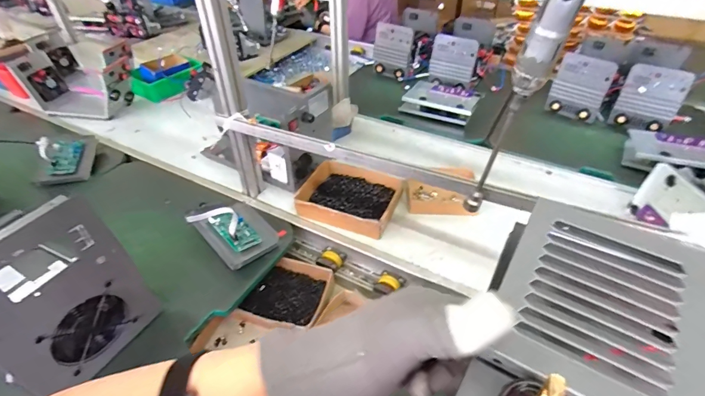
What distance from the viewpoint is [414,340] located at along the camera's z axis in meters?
0.20

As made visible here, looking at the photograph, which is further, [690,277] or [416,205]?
[416,205]

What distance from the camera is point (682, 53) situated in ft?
4.21

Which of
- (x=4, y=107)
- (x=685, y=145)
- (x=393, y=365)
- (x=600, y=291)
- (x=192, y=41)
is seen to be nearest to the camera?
(x=393, y=365)

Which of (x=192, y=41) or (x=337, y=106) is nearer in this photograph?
(x=337, y=106)

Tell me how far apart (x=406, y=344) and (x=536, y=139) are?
4.442ft

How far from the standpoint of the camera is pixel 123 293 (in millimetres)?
637

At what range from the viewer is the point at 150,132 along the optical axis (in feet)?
4.26

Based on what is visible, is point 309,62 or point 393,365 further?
point 309,62

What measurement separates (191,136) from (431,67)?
0.89m

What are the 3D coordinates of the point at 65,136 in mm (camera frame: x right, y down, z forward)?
(-814, -175, 1098)

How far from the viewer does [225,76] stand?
2.720ft

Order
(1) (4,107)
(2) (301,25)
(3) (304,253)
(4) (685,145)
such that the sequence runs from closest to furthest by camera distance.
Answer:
(3) (304,253), (4) (685,145), (1) (4,107), (2) (301,25)

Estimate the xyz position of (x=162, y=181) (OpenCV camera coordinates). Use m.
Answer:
(-0.519, -0.046, 1.056)

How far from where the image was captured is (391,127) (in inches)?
51.96

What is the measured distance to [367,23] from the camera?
2044 millimetres

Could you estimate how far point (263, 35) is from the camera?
1.80 m

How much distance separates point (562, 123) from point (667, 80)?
0.29 metres

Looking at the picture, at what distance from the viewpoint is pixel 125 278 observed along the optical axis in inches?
24.87

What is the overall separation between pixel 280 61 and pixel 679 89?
1518mm

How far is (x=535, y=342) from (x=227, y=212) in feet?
2.56

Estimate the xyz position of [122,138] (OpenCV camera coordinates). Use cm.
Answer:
(-76.2, -19.7, 128.1)

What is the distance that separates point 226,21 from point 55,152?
2.315 ft
